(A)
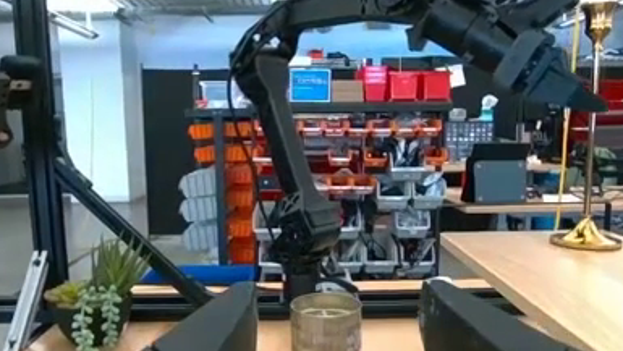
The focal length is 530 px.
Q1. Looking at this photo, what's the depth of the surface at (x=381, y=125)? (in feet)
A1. 8.0ft.

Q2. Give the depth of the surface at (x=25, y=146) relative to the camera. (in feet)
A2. 2.3ft.

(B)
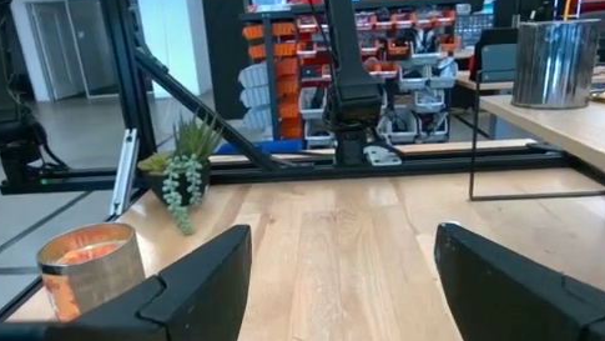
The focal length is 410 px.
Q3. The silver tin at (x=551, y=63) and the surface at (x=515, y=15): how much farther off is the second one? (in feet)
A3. 12.6ft.

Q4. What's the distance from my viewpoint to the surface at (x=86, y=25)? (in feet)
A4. 14.9ft.

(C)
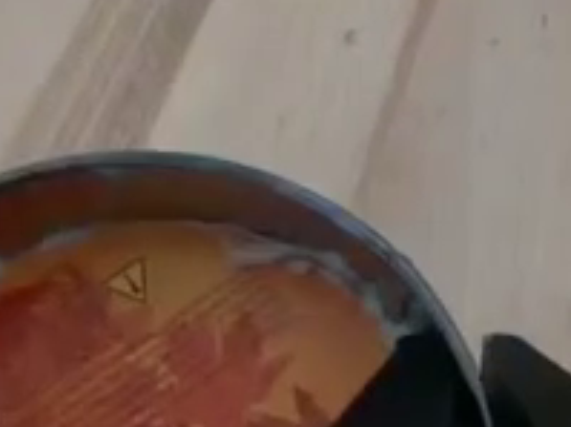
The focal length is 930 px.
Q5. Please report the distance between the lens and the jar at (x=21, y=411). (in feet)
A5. 0.4ft.

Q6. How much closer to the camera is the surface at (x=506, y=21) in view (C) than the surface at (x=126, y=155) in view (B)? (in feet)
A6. 1.5ft.

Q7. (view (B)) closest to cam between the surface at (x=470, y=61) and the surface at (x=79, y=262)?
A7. The surface at (x=79, y=262).

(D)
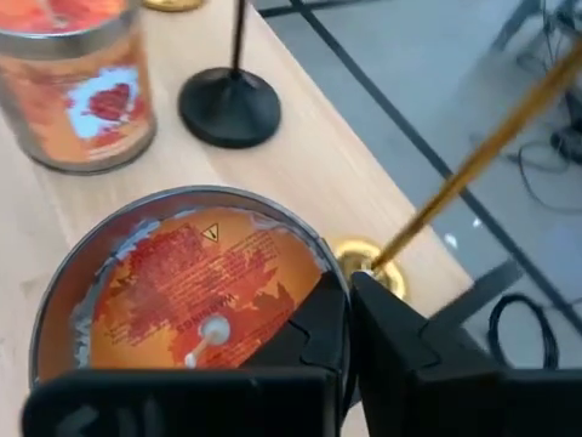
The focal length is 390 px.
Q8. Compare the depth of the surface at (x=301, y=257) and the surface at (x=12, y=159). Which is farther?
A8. The surface at (x=12, y=159).

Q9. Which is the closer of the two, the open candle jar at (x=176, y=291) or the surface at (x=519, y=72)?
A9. The open candle jar at (x=176, y=291).

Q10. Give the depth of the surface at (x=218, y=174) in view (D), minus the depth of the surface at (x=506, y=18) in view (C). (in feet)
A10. 0.1ft.

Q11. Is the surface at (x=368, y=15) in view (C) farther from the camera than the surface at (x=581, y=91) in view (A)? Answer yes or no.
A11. No.

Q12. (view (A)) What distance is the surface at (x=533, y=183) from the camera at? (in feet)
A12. 9.3ft.

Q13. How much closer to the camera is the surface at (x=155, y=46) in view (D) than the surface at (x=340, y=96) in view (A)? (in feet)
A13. 6.9ft.

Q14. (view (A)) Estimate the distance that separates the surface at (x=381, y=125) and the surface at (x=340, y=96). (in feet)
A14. 0.7ft.

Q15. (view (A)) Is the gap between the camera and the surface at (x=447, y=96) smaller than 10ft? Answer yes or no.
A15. Yes.

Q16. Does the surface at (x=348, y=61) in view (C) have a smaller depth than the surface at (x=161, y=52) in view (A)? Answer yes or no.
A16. Yes.

